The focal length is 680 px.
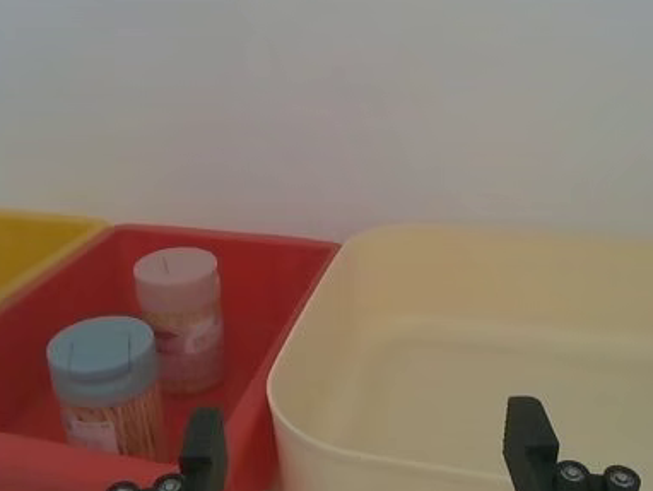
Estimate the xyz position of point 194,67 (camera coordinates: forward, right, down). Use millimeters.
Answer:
(522, -101, -136)

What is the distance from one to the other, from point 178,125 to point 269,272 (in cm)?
15.6

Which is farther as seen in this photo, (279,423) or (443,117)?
(443,117)

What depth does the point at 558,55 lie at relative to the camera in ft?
1.52

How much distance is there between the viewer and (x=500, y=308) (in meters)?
0.48

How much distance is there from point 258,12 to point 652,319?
35.4 cm

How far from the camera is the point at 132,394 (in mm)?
313

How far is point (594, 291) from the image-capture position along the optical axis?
465 mm

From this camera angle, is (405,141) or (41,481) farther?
(405,141)

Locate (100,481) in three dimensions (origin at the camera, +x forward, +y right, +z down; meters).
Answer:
(0.256, -0.087, 0.091)

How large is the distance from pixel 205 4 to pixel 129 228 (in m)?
0.17

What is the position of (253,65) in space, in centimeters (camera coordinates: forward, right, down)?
(51.1, -5.4, -13.4)

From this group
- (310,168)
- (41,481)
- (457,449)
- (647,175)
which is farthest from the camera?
(310,168)

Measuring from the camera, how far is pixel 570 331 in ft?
1.56

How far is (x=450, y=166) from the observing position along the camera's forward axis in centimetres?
50.8

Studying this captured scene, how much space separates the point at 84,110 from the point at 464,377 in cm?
36.8

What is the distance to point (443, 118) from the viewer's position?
1.626ft

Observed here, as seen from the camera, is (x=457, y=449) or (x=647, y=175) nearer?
(x=457, y=449)

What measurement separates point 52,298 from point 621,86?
40.2 centimetres

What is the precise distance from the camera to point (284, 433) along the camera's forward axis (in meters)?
0.27

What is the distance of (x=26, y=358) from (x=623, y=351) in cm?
38.8

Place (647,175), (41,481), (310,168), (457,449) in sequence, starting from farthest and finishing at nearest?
(310,168) → (647,175) → (457,449) → (41,481)

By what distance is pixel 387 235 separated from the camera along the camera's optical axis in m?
0.47
